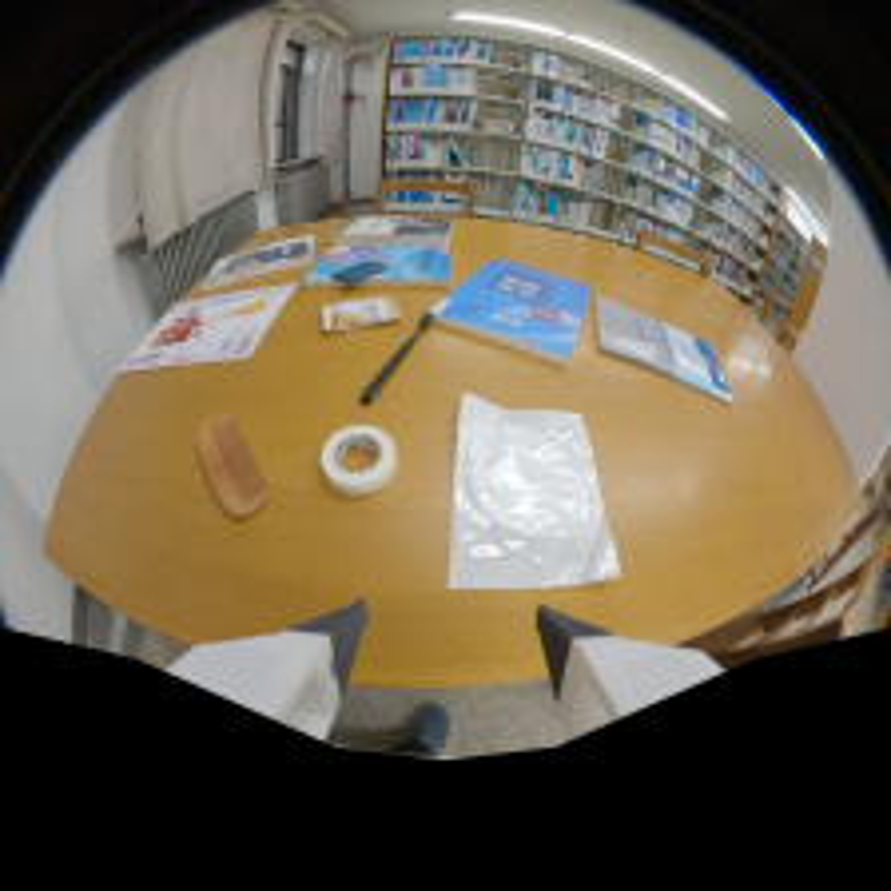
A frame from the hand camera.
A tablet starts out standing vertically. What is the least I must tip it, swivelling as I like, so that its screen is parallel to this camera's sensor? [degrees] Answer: 51
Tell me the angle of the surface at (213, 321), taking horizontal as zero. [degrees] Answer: 0
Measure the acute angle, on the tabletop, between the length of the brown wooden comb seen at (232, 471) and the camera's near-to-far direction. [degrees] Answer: 45
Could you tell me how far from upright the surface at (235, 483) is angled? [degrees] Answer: 84
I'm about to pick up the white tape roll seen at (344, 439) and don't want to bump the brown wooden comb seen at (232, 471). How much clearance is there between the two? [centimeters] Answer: 5.4
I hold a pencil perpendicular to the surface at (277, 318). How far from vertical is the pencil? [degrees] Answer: 0
